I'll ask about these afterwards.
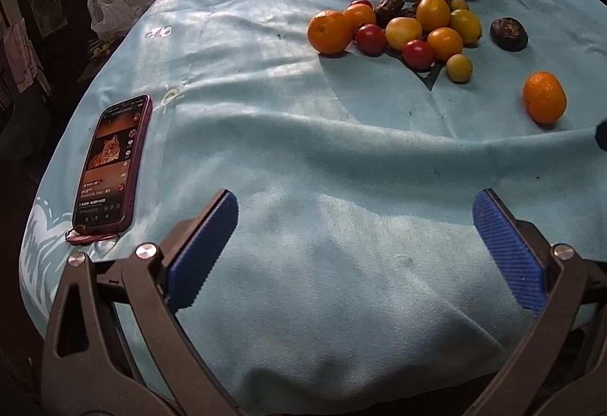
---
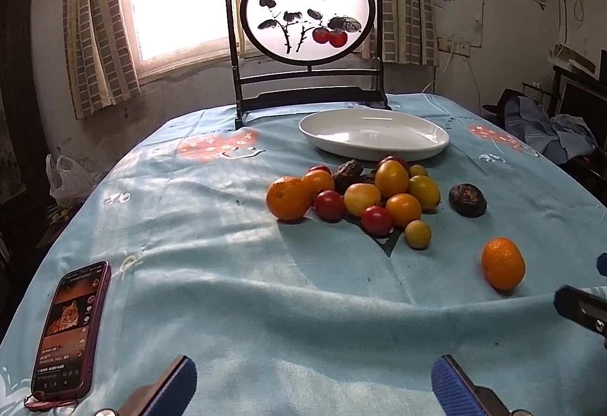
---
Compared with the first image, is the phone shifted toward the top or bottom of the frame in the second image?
Bottom

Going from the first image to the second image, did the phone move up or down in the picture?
Down

